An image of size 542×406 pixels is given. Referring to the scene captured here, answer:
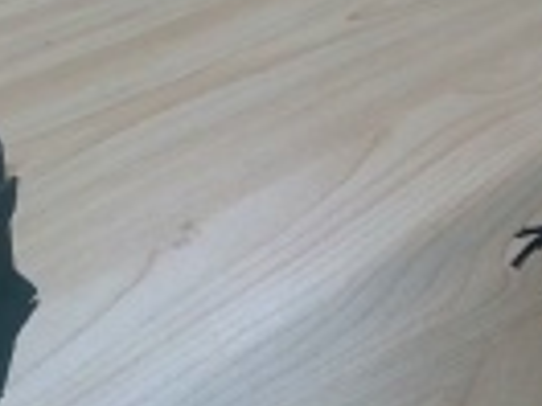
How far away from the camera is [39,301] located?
281 mm

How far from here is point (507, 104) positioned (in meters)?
0.383

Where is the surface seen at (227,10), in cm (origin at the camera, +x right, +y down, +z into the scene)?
(-2.0, -8.6, 40.0)

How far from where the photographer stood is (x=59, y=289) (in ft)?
0.936

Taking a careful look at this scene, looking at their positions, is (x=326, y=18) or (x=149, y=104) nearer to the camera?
(x=149, y=104)

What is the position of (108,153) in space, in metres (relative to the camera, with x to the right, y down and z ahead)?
(-0.061, -0.018, 0.329)

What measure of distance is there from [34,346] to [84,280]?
0.029 metres

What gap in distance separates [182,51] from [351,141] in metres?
0.083

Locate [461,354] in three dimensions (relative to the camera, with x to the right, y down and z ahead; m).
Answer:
(0.061, 0.049, 0.292)

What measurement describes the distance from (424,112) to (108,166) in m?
0.133

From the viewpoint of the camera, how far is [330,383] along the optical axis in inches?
10.87

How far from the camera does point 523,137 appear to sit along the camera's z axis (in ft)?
1.212

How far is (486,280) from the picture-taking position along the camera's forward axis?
1.031 feet

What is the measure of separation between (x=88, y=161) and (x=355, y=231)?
0.100 m

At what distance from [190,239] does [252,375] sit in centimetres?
5.6

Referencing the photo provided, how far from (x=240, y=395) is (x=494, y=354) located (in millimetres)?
86

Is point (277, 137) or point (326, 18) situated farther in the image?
point (326, 18)

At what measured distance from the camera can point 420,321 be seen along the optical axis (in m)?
0.298

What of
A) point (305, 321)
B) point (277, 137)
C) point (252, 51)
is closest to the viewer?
point (305, 321)

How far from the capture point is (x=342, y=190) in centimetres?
33.4

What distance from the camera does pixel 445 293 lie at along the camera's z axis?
30.8cm

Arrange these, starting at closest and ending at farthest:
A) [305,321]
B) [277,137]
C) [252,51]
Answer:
1. [305,321]
2. [277,137]
3. [252,51]

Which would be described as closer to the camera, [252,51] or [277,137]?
[277,137]
